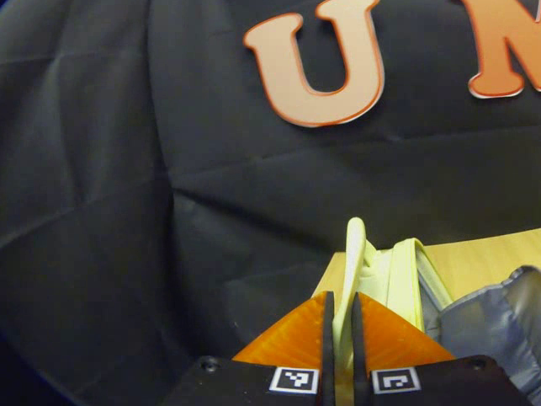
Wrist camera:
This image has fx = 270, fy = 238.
Quick one: depth of pixel column 396, row 56 (inches)? Leave out the unit.

16.3

Quick one: depth of pixel column 246, row 267 (inches)? Leave out the unit.

30.6

Quick one: depth of pixel column 264, row 147 (inches)? Leave out the unit.

25.1

Quick one: depth of pixel column 146, row 171 (inches)? Leave out the unit.

26.5

Quick one: depth of pixel column 145, row 323 (inches)? Leave out the unit.

23.7

Quick one: depth of pixel column 148, row 42 (inches)? Leave out the unit.

23.5

